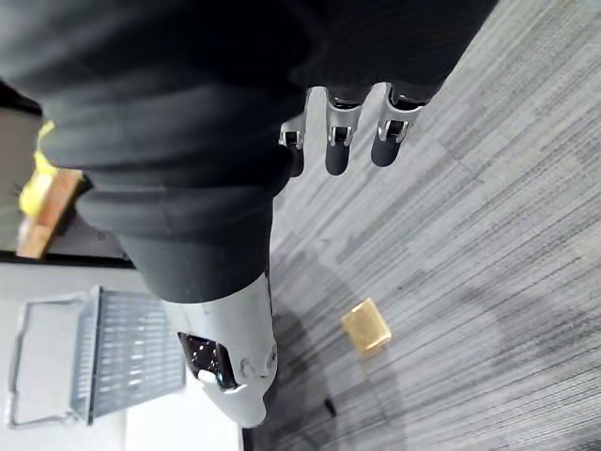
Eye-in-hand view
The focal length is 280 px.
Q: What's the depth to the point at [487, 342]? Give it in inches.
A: Roughly 20.8 in from the viewpoint.
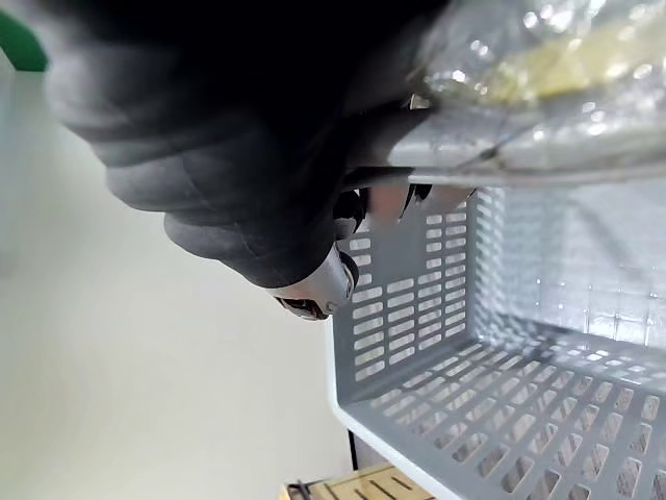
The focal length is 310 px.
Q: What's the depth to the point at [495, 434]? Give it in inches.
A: Roughly 8.9 in from the viewpoint.
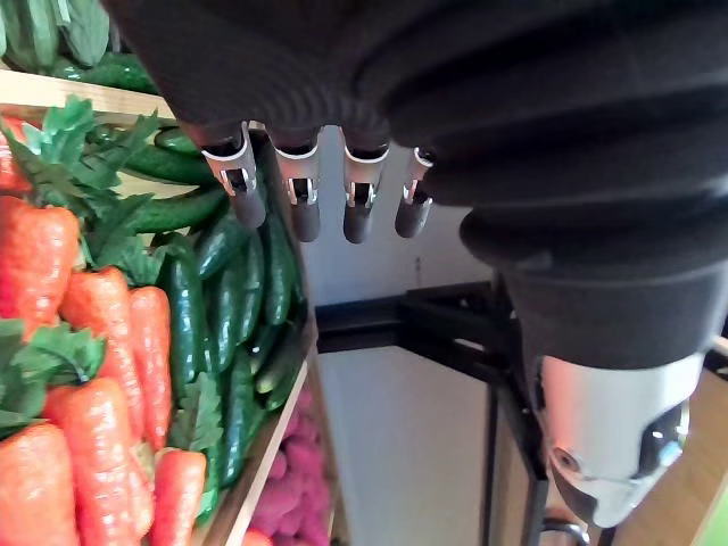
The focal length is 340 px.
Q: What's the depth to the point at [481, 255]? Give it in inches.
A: Roughly 2.7 in from the viewpoint.
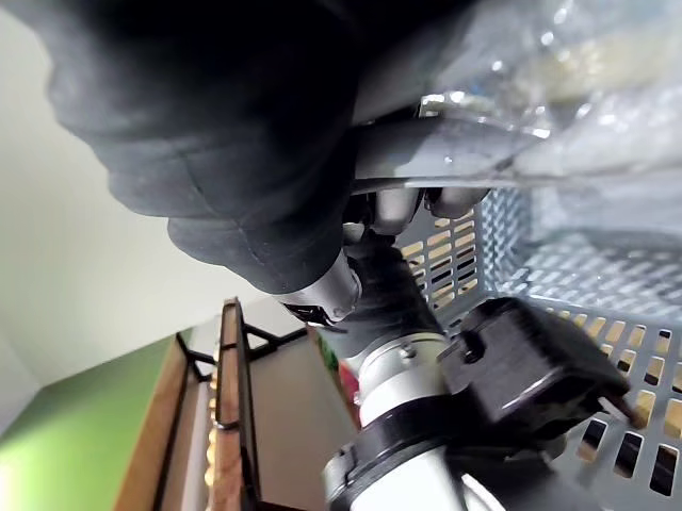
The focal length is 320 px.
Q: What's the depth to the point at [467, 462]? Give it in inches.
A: Roughly 4.5 in from the viewpoint.
